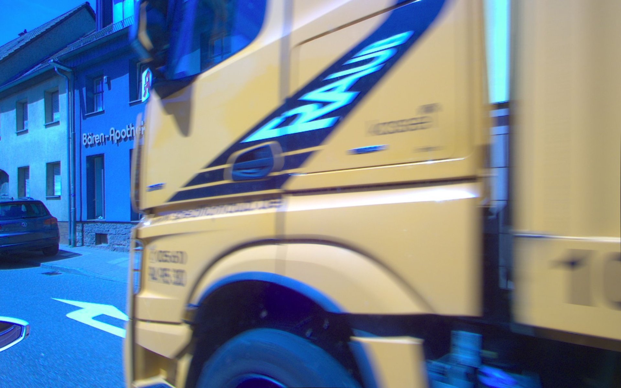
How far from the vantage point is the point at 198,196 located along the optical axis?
1.76 metres

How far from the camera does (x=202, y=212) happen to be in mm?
1659

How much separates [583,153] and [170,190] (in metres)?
1.98

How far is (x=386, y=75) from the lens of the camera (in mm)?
1251

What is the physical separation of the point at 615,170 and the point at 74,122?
44.6 ft

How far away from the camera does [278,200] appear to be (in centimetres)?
121

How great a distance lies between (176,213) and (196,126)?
0.54 m

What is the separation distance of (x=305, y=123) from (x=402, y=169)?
0.60m

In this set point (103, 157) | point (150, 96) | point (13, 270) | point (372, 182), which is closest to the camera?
point (372, 182)

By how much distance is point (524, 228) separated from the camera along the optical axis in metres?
1.50

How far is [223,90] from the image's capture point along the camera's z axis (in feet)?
5.03

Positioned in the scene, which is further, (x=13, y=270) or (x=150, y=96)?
(x=13, y=270)

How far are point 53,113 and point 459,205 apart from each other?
15.6 metres

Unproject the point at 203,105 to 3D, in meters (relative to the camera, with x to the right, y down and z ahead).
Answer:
(-0.57, -0.48, 1.69)

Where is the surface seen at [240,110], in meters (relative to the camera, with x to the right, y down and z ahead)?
(-0.36, -0.45, 1.65)

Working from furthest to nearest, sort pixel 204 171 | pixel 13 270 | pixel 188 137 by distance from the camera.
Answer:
pixel 13 270, pixel 188 137, pixel 204 171

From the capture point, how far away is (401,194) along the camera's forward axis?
59.5 inches

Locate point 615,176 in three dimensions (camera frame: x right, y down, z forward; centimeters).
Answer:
(105, -8, 109)

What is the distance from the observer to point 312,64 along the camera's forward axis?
1.16 metres

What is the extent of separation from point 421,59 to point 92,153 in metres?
12.3

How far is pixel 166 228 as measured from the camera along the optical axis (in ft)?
6.07

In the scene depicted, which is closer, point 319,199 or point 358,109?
point 358,109

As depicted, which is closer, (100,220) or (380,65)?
(380,65)
